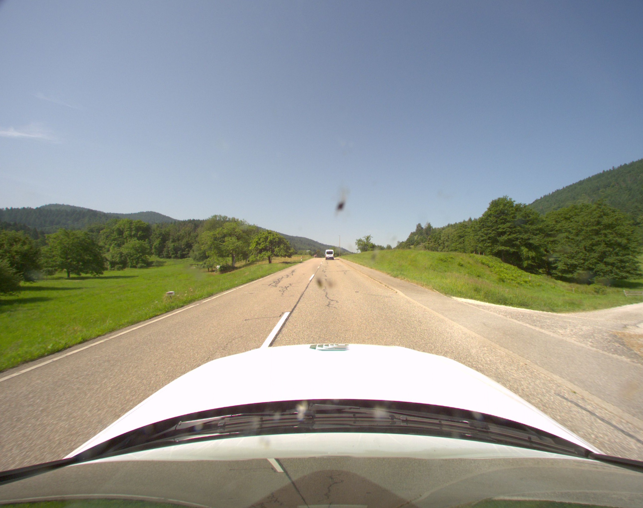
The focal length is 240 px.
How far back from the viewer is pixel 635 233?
162 ft

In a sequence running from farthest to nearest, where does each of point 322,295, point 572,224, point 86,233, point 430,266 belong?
point 86,233 > point 572,224 > point 430,266 > point 322,295

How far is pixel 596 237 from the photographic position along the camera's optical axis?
4867 centimetres

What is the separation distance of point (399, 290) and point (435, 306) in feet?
8.55

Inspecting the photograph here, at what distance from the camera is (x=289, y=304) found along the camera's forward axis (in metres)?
7.51

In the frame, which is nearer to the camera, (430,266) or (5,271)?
(430,266)

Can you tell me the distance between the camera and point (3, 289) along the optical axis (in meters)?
26.8

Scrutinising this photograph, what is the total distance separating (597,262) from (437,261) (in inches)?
1832

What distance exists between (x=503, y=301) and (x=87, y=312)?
2844cm

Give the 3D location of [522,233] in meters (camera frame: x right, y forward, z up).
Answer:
(45.86, 56.28, 4.33)

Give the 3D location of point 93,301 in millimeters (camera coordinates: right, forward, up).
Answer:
(-24821, 25736, -5171)

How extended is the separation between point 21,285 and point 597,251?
3652 inches

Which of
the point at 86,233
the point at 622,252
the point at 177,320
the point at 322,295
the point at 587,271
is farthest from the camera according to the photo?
the point at 86,233

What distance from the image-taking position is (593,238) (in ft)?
163

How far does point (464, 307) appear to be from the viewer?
6927 millimetres

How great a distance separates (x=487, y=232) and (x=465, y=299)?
59.7 m

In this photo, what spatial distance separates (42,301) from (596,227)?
90.7 metres

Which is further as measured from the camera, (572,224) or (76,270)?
(76,270)

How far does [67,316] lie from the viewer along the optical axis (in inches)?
720

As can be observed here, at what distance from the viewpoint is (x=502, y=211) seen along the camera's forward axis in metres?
57.6

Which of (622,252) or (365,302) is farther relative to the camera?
(622,252)

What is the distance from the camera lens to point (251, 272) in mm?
30338

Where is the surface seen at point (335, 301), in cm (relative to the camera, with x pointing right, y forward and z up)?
(30, 785, -158)
